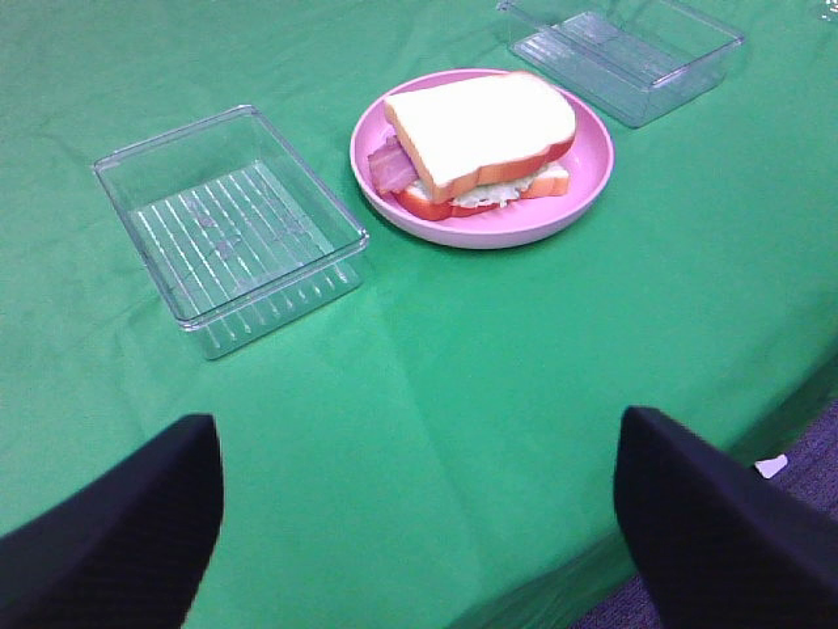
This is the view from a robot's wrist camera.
**Question:** Can I get the width of the bread slice @ 485,130?
**Answer:** 5.4 inches

**Question:** What's the z-distance of the plate @ 525,222 from the camera?
**Answer:** 19.6 inches

